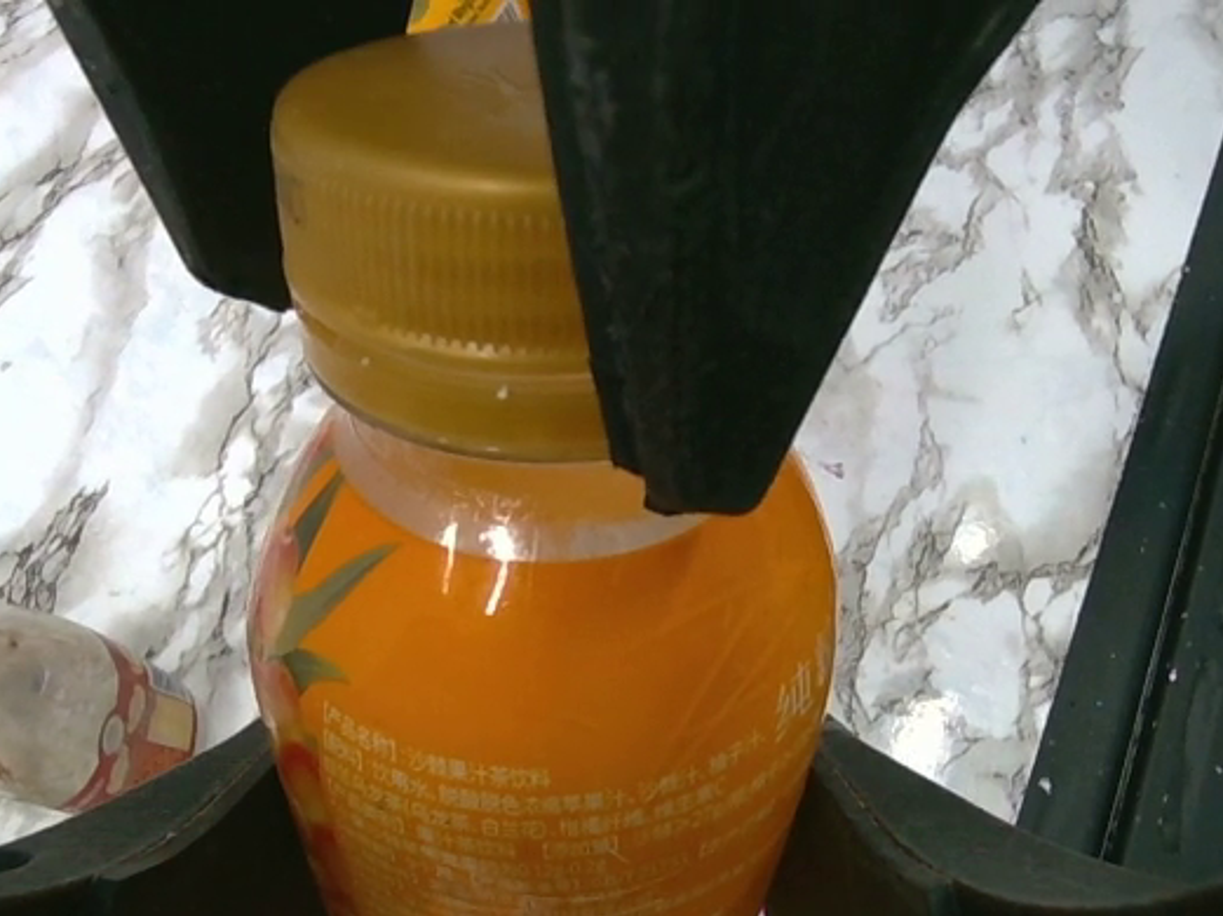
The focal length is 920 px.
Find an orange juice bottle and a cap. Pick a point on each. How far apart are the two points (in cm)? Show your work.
Orange juice bottle: pixel (543, 823), depth ~ 7.7 cm
Cap: pixel (426, 236), depth ~ 5.4 cm
Offset across the image ~ 4.1 cm
Depth offset = 7.7 - 5.4 = 2.3 cm
Total distance = sqrt(offset across the image**2 + depth offset**2) = sqrt(4.1**2 + 2.3**2) = 4.7 cm
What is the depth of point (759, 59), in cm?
4.3
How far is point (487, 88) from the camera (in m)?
0.062
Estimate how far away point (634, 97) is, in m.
0.041
